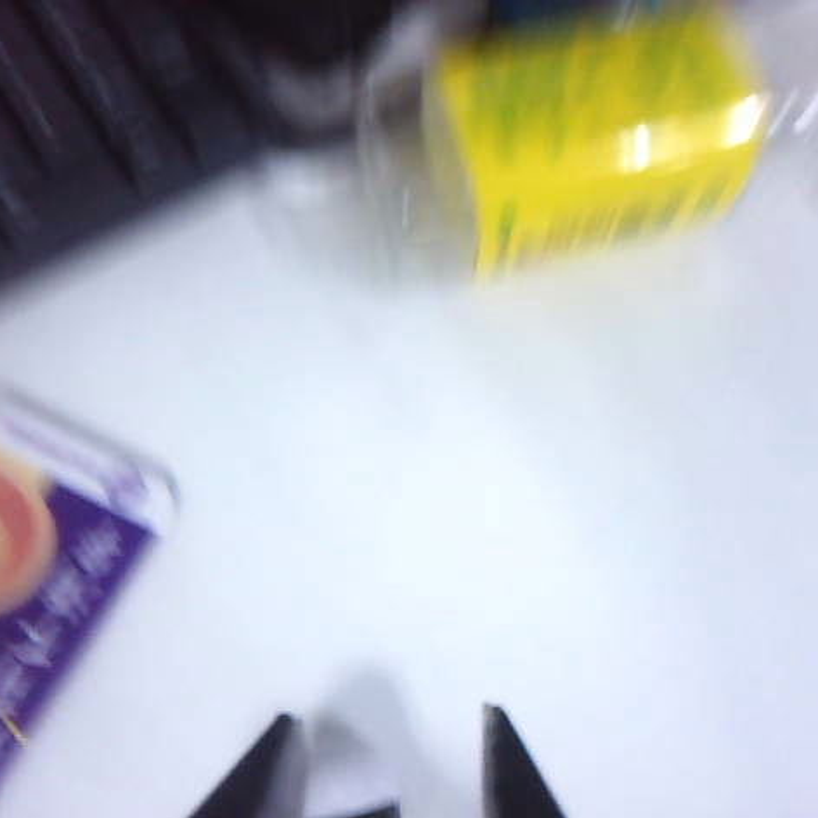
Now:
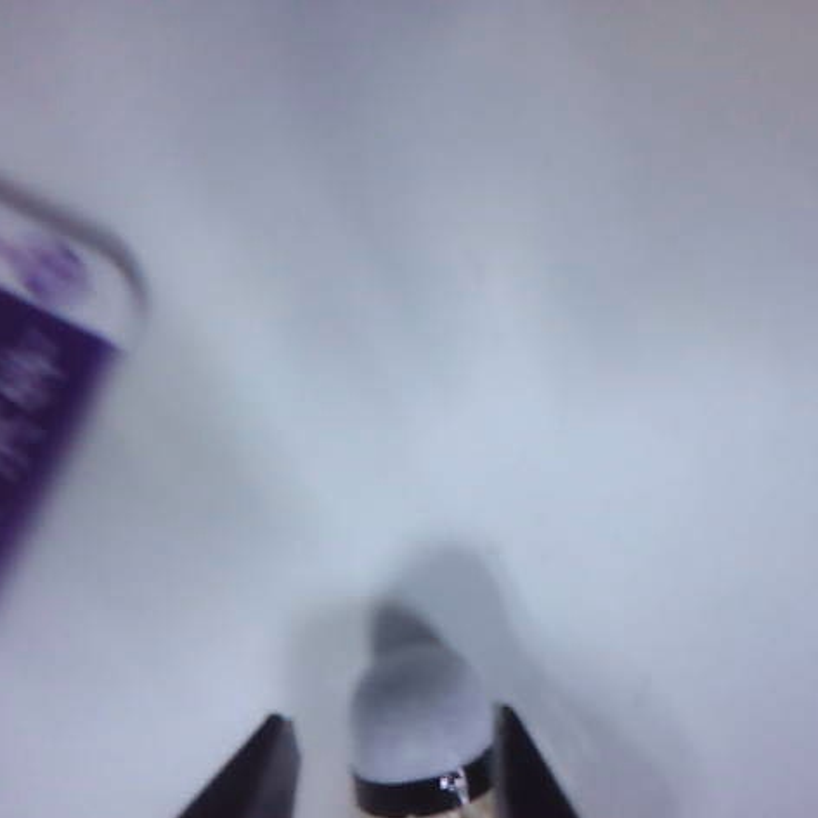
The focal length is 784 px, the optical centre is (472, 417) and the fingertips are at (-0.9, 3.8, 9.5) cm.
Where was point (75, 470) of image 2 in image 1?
[116, 620]
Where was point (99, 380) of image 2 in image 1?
[144, 556]
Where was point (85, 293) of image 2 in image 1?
[143, 502]
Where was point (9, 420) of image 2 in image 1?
[80, 583]
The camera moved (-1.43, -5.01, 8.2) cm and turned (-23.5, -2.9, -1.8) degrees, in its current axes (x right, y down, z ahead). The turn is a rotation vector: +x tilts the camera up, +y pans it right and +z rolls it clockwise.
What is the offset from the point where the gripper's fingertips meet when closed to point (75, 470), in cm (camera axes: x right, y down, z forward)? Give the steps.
Match in image 1: (116, 620)
Lens distortion: small
Without the rotation = (116, 620) rotated by (23.5, 2.9, 1.8) degrees = (168, 282)
Disparity in y = 282 - 470 = -188 px
Pixels from centre = 282 - 417 = -135 px
Depth = (focal length * move down - pixels from centre * move ahead) / disparity = (784 * (-5.01) - (-135) * 8.2) / (-188) = (-3927.84 - (-1107)) / (-188) = -2820.84 / (-188) = 15.0 cm
Right of the camera = (x - centre x) * depth / focal length = (75 - 472) * 15.0 / 784 = -7.6 cm
Down from the camera = (y - centre y) * depth / focal length = (470 - 417) * 15.0 / 784 = 1.0 cm
From the fingertips = (right, down, depth) - fingertips = (-7.6, 1.0, 15.0) - (-0.9, 3.8, 9.5) = (-6.7, -2.8, 5.5) cm
Would the fingertips close on that exact spot? no
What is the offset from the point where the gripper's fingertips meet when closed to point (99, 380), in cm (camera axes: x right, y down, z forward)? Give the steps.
Match in image 1: (144, 556)
Lens distortion: small
Without the rotation = (144, 556) rotated by (23.5, 2.9, 1.8) degrees = (187, 220)
Disparity in y = 220 - 380 = -160 px
Pixels from centre = 220 - 417 = -197 px
Depth = (focal length * move down - pixels from centre * move ahead) / disparity = (784 * (-5.01) - (-197) * 8.2) / (-160) = (-3927.84 - (-1615.4)) / (-160) = -2312.44 / (-160) = 14.5 cm
Right of the camera = (x - centre x) * depth / focal length = (99 - 472) * 14.5 / 784 = -6.9 cm
Down from the camera = (y - centre y) * depth / focal length = (380 - 417) * 14.5 / 784 = -0.7 cm
From the fingertips = (right, down, depth) - fingertips = (-6.9, -0.7, 14.5) - (-0.9, 3.8, 9.5) = (-6.0, -4.5, 5.0) cm
Would the fingertips close on that exact spot? no
